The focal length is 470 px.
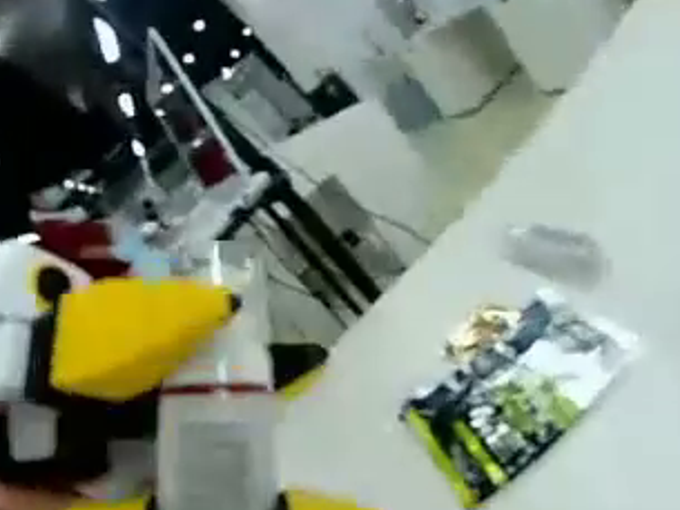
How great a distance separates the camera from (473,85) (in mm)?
3586

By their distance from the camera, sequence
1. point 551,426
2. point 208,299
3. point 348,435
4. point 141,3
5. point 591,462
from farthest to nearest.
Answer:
point 141,3, point 348,435, point 551,426, point 591,462, point 208,299

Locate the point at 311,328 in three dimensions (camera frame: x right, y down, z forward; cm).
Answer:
(-12.0, 31.3, 198.1)

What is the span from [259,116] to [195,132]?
4943mm

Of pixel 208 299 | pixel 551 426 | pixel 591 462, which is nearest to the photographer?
pixel 208 299

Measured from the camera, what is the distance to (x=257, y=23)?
4.545m

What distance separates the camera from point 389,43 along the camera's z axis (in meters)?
4.139

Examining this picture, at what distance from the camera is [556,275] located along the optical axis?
0.377 metres

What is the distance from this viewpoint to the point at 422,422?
1.109 feet

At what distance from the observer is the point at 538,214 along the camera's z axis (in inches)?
18.43

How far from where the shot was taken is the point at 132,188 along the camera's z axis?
183.86 inches

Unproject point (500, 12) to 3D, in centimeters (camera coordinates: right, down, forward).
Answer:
(110.5, -150.9, 256.1)

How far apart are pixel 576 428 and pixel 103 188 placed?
16.988 ft

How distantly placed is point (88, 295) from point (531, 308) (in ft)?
1.122

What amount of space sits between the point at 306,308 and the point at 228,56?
168.72 inches

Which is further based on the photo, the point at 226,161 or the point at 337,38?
the point at 337,38

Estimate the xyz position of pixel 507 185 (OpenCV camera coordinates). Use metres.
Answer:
(0.217, -0.088, 0.568)

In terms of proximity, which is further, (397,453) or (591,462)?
(397,453)

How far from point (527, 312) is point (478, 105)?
3.665m

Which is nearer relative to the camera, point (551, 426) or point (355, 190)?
point (551, 426)

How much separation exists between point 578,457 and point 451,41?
3797mm

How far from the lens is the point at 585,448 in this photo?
0.763 feet

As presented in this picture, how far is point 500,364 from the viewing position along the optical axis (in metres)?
0.335
